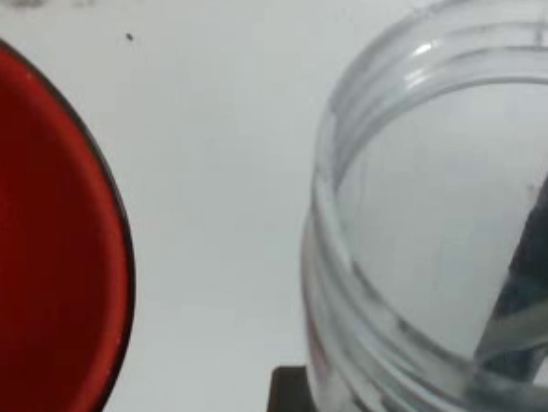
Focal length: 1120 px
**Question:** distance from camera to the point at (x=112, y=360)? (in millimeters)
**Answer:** 328 millimeters.

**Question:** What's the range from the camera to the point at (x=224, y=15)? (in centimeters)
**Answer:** 47.7 centimeters.

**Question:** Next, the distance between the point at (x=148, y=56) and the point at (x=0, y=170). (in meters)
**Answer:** 0.107 meters.

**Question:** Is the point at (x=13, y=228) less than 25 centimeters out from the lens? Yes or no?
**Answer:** No.

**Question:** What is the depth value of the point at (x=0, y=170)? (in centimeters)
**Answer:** 36.0 centimeters.

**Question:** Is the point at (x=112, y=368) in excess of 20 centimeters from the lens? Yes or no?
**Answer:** Yes.

